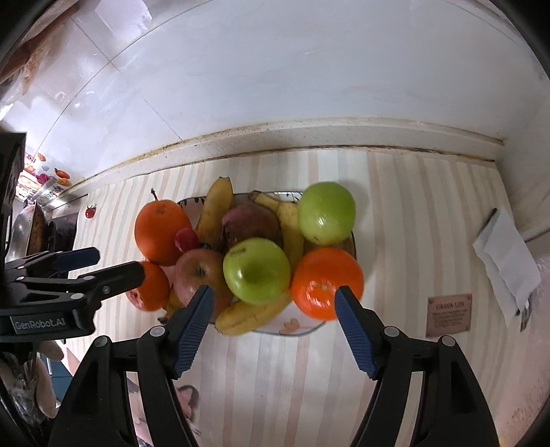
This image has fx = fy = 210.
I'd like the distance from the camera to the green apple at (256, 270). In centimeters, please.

16.0 cm.

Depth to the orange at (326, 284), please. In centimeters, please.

15.9 cm.

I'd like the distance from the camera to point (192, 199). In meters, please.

0.278 m.

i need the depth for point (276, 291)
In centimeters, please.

16.8 cm.

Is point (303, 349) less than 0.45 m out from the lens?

Yep.

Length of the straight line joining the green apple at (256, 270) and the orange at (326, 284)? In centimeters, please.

5.5 cm.

